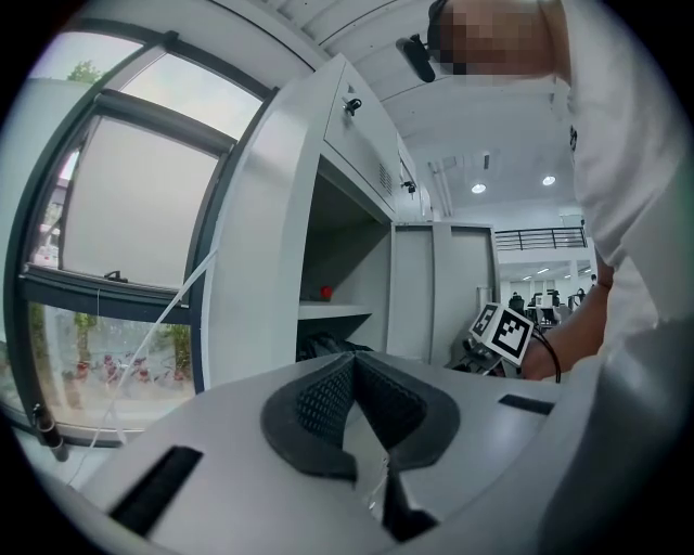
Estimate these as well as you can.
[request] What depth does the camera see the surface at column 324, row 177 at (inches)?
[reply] Close to 9.7 inches.
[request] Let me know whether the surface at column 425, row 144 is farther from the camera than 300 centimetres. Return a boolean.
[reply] false
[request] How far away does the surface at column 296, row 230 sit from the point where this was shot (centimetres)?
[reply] About 17.3 centimetres.
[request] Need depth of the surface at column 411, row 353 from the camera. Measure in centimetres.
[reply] Somewhere near 34.9 centimetres.
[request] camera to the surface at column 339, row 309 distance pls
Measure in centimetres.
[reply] It's about 30.6 centimetres away.
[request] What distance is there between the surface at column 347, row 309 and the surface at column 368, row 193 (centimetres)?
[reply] approx 23.8 centimetres
